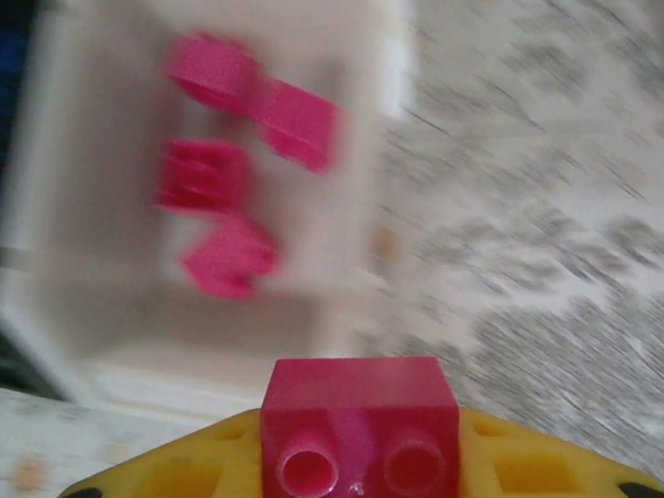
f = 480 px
From the camera's viewpoint, the farther of the spot at (412, 386) and the spot at (641, 82) is the spot at (641, 82).
The spot at (641, 251) and the spot at (27, 87) sit about 11.4 inches from each other.
Between the spot at (646, 168) and the spot at (27, 87), the one lying at greater depth is the spot at (27, 87).
The spot at (620, 31) lies at a distance from the spot at (646, 168) of about 2.5 inches.
The range from the camera to the spot at (620, 31) is 8.0 inches.
In camera coordinates, the spot at (641, 251) has a depth of 7.5 inches.
Measured from the camera, the spot at (101, 247) is 7.7 inches away.
The real-world distance between the spot at (641, 82) and the spot at (412, 386) is approximately 7.7 inches.
